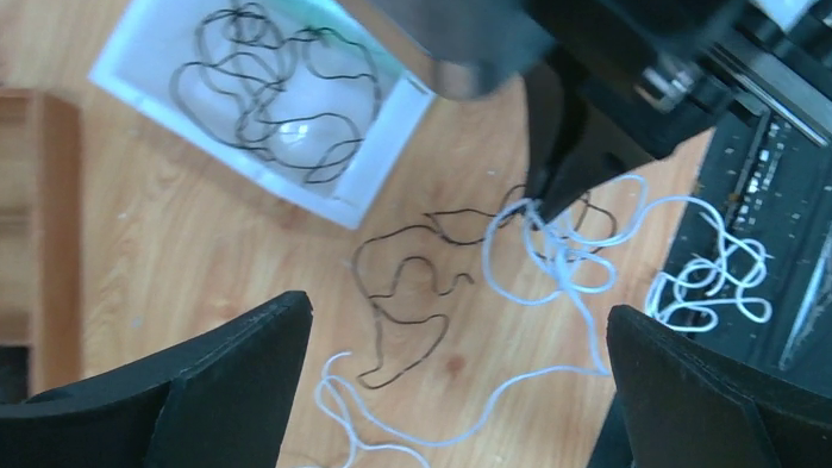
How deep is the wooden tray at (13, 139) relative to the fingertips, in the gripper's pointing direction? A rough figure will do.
22 cm
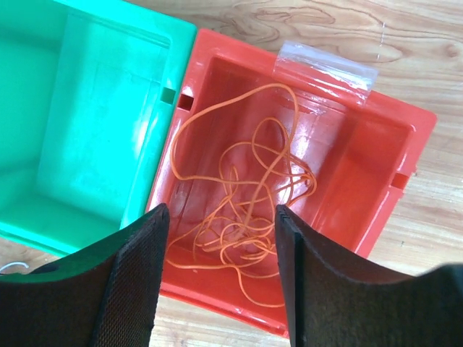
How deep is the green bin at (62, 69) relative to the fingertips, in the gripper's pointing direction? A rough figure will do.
12 cm
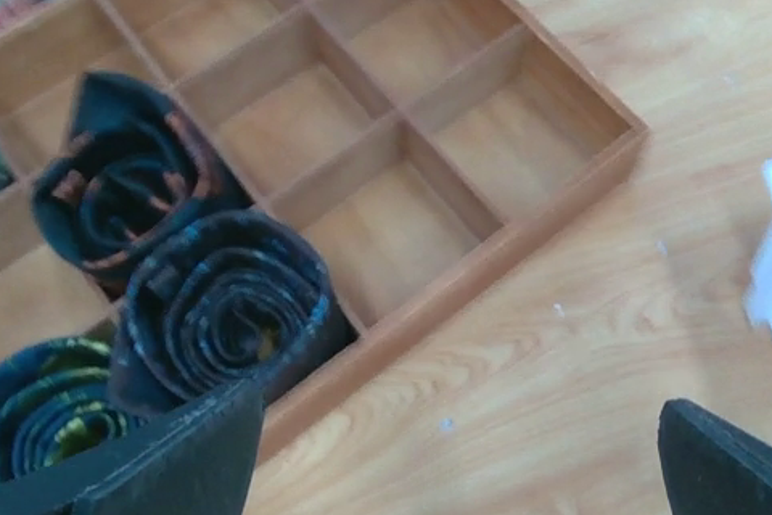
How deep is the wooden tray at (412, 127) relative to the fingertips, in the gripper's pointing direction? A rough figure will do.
21 cm
